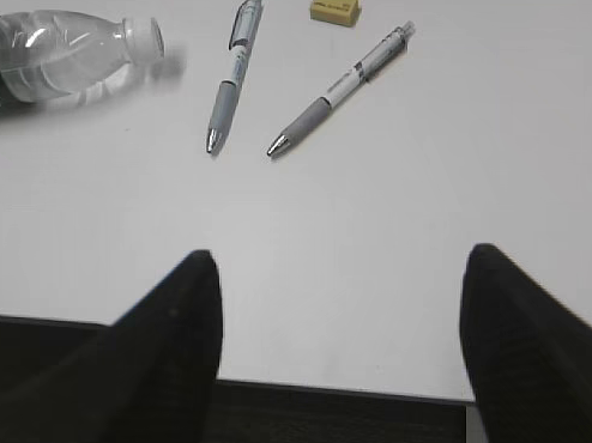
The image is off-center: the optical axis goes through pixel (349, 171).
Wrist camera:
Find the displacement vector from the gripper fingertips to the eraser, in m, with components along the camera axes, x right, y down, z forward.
(-0.009, -0.144, 0.310)
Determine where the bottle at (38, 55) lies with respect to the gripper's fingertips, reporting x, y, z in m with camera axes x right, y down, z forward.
(-0.195, -0.098, 0.254)
